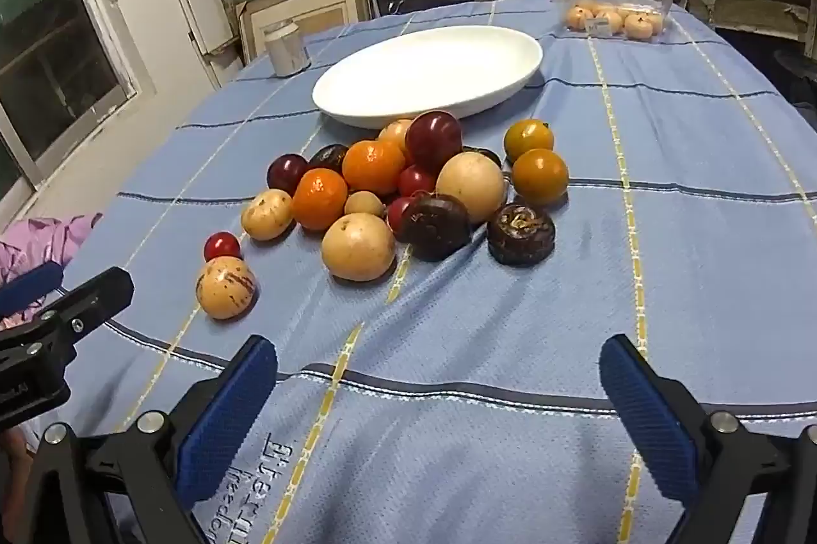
Operator: In standard image coordinates, is the x value of the pale yellow fruit near x=267, y=216 greater than half the image width?
Robot: no
Operator: With the camera looking straight north, which compass direction, west or east, leads from the dark fruit near x=519, y=231 toward the pale yellow fruit near x=267, y=216?
Robot: west
